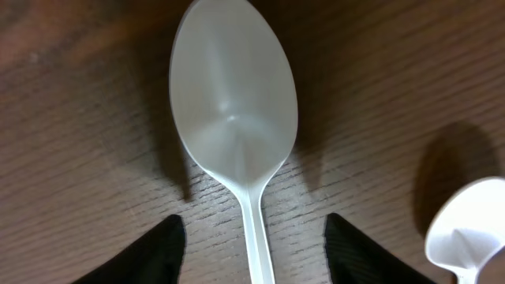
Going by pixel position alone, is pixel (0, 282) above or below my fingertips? below
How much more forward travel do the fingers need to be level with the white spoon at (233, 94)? 0.6cm
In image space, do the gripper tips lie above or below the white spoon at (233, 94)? below
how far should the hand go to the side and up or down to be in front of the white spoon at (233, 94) left: 0.5cm, then up: 5.1cm
